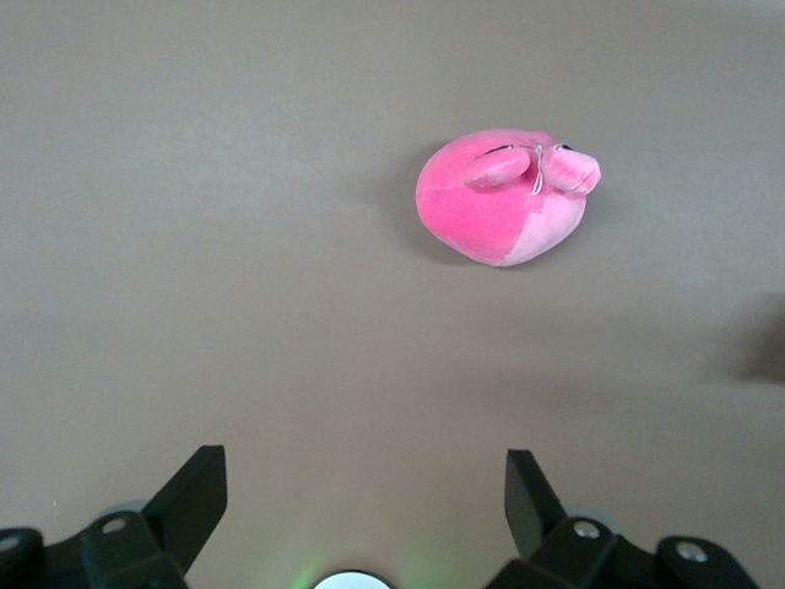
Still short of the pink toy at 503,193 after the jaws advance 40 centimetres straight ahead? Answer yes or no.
No.
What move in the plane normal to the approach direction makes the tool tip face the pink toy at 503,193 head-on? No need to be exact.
Right 11 centimetres, up 14 centimetres.
